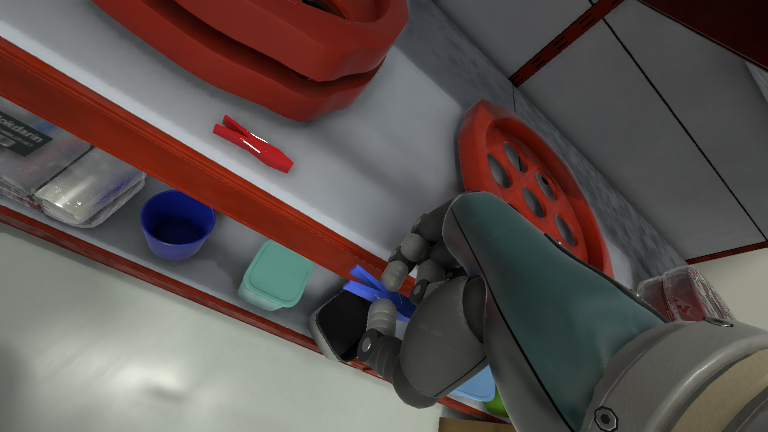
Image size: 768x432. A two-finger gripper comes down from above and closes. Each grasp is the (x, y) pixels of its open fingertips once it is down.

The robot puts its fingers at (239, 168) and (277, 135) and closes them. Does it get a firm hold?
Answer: Yes

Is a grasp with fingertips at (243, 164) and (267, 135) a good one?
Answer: Yes

